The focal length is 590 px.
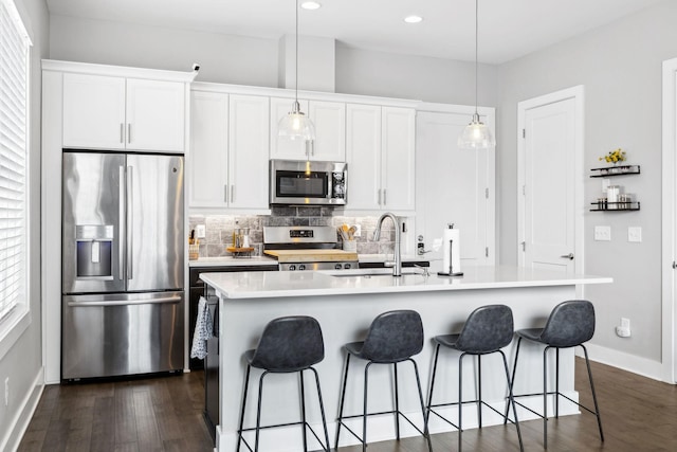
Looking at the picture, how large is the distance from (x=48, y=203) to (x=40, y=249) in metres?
0.34

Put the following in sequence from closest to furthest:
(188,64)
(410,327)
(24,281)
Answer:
(410,327) → (24,281) → (188,64)

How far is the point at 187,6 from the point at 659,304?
447 cm

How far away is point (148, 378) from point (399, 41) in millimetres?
3828

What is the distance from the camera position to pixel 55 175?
4.48m

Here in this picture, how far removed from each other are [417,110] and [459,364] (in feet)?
11.5

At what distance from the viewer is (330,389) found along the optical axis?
3336mm

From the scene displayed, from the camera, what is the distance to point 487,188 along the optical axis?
6.51 meters

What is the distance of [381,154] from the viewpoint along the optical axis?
5.74 m

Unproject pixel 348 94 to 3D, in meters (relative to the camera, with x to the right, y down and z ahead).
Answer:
(0.10, -1.26, 5.68)

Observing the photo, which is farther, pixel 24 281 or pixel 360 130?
pixel 360 130

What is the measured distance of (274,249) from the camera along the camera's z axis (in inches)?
221

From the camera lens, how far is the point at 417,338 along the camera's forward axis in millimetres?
3111

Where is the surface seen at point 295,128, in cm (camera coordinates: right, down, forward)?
(-26, -60, 362)

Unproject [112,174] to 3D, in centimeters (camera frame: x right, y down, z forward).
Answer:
(-175, -40, 458)

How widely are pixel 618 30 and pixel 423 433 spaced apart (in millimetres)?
3807

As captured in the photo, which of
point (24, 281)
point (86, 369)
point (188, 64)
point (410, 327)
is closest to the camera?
point (410, 327)

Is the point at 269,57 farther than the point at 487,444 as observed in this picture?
Yes

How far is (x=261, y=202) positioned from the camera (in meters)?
5.33

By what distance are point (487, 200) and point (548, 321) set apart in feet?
10.8

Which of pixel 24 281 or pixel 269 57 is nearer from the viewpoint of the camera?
pixel 24 281

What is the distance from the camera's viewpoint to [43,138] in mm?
4453

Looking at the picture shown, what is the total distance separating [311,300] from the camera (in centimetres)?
330
